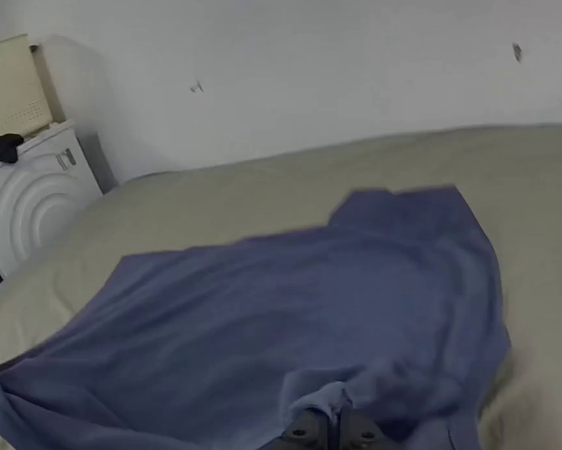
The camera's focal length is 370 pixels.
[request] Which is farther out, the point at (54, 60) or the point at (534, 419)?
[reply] The point at (54, 60).
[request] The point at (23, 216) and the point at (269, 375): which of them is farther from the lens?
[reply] The point at (23, 216).
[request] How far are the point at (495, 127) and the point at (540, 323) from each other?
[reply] 664 mm.
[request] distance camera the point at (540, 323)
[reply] 273 mm.
